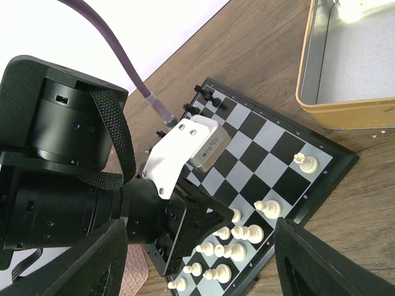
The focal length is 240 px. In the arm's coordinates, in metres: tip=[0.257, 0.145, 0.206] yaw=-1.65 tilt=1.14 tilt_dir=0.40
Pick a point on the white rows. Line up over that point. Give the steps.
White rows: at (247, 233)
Where the gripper would land: (352, 260)
Offset right in the image ≈ -0.077 m
Offset up in the image ≈ 0.027 m
Image right, in the arm's axes = (cos(yaw), sin(yaw)) = (cos(-1.65), sin(-1.65)) = (-0.079, -0.997)
Image up, in the arm's axes = (-sin(yaw), cos(yaw)) = (0.997, -0.079)
Move = offset right × image right + offset up × image up = -0.077 × (-0.079, -0.997) + 0.027 × (0.997, -0.079) = (0.033, 0.075) m
Goal = tip + move = (0.257, 0.145) + (0.033, 0.075) = (0.290, 0.220) m
Distance to move = √(0.033² + 0.075²) = 0.082 m
Lined up before the move (within 0.02 m)? 0.082 ≥ 0.02, so no
